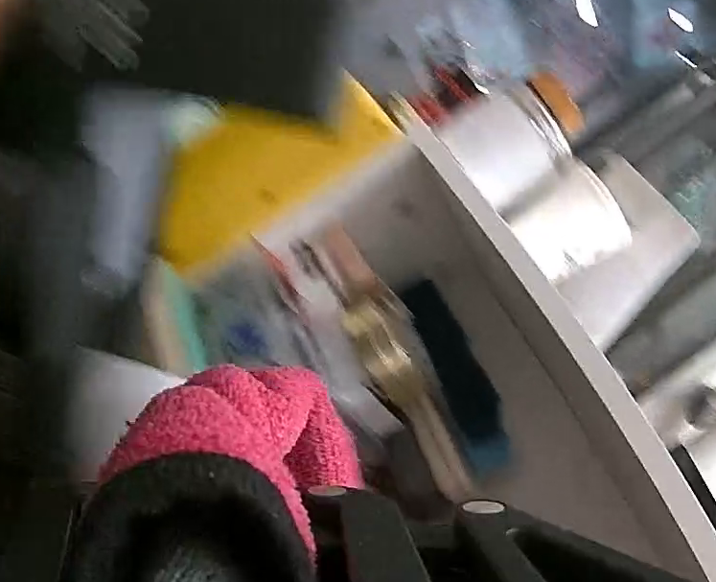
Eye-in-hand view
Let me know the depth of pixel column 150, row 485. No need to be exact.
3 in.
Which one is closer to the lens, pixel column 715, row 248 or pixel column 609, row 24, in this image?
Pixel column 609, row 24.
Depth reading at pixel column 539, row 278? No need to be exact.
17 in.
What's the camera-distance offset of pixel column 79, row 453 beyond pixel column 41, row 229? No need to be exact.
2 in.
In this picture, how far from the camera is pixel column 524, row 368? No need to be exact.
24 in.
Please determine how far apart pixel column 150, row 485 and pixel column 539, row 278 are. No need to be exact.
15 in.
